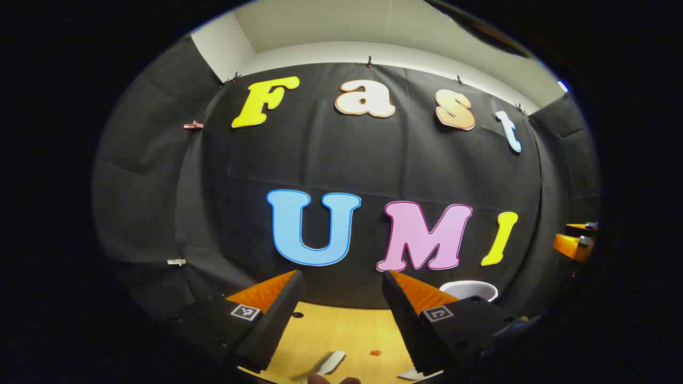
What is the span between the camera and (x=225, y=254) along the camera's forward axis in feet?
2.007

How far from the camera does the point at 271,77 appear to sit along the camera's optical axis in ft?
2.137

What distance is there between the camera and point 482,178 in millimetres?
508

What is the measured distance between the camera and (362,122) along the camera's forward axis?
56.7cm

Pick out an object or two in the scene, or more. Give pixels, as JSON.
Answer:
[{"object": "wooden desktop", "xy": [341, 333]}, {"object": "small orange scrap", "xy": [375, 352]}, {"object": "small white garbage bin", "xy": [469, 289]}]

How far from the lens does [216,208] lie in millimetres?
590

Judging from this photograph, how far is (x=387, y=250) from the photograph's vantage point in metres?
0.523

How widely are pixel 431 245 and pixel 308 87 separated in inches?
34.39

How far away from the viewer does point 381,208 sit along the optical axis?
0.535m

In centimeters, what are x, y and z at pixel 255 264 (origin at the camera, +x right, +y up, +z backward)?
(-35.7, -33.0, -59.6)

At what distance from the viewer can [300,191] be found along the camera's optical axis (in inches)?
21.63

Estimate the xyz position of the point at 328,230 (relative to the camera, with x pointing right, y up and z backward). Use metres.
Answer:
(-0.040, -0.132, -0.547)

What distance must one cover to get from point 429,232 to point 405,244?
0.093 metres

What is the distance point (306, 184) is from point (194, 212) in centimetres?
57.6

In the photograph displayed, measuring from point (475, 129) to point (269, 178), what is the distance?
0.876m
